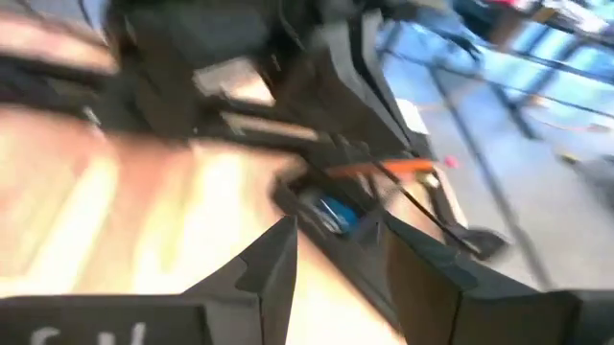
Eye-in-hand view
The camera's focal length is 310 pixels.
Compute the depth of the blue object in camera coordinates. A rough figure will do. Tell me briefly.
About 31 centimeters from the camera.
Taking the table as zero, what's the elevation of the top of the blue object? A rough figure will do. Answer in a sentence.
Its top is 3 centimeters up.
